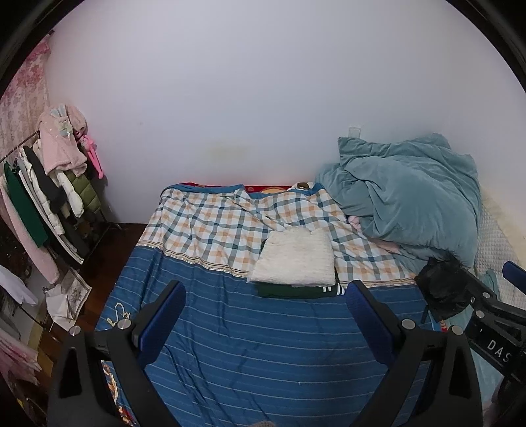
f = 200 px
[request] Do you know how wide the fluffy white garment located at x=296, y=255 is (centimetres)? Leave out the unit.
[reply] 36.9
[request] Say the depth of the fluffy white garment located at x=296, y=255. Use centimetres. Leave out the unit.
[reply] 96.9
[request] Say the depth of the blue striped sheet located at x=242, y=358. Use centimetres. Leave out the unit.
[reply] 69.0
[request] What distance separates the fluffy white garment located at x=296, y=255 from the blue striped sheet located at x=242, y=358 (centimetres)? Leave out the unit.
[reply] 54.3
